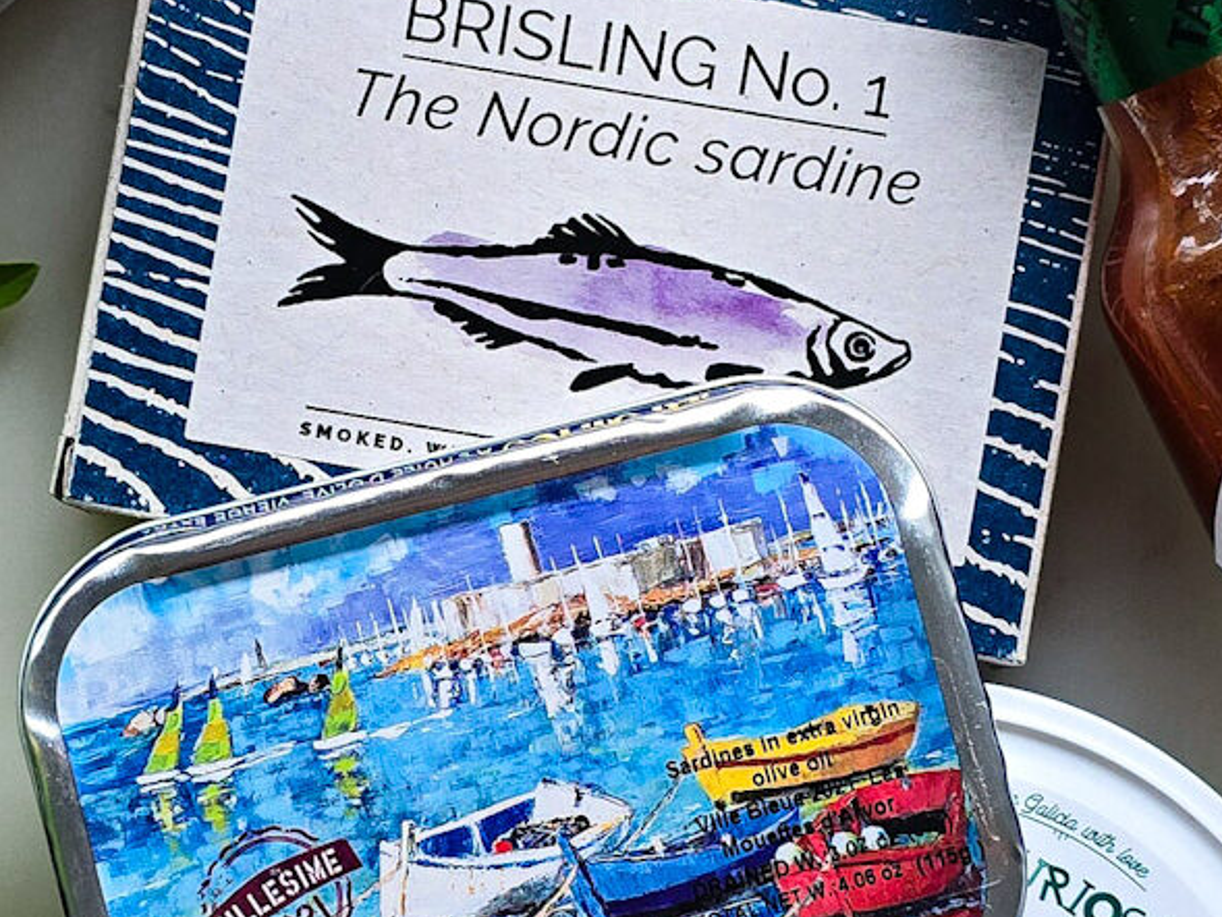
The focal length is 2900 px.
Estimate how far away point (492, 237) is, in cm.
33.9
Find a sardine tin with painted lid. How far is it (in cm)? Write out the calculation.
Location: (519, 787)
Opposite edges: (67, 895), (971, 679)
Apparent size = sqrt((971 - 67)**2 + (895 - 679)**2) = 929 px
Actual size ~ 10.0 cm
Depth = focal length * actual size / apparent size = 2900 * 10.0 / 929 = 31.2 cm
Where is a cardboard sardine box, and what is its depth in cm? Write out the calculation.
Location: (573, 193)
Opposite edges: (121, 156), (1088, 229)
Apparent size = sqrt((1088 - 121)**2 + (229 - 156)**2) = 970 px
Actual size ~ 11.4 cm
Depth = focal length * actual size / apparent size = 2900 * 11.4 / 970 = 34.1 cm
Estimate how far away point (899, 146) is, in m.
0.34
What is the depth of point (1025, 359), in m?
0.34
